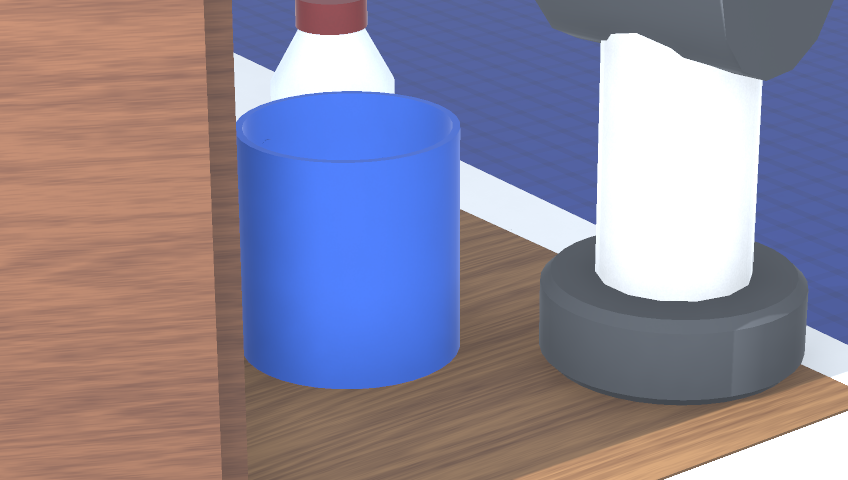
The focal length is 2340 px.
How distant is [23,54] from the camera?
0.692m

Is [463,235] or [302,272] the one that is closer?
[302,272]

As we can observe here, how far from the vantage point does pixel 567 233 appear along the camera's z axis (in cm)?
105.7

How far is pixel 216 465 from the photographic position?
75.1cm

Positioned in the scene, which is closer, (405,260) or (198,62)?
(198,62)

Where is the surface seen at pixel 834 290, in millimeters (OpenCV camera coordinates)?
(459, 56, 2621)

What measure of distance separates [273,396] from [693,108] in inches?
7.59

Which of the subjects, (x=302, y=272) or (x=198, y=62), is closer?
(x=198, y=62)

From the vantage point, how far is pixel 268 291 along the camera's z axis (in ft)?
2.948

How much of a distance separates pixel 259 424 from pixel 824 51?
8.910 feet

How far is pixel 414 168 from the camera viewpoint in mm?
877

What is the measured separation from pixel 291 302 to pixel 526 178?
2.086 meters

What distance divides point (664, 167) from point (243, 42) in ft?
8.874

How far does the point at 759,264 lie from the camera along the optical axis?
925 millimetres

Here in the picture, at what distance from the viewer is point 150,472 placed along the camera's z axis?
74.8cm

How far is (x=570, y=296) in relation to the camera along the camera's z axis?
89.5 cm

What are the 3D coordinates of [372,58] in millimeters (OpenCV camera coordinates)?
(-21, -75, 974)

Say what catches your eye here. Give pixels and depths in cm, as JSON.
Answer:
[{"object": "mug", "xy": [349, 238], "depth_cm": 87.8}]
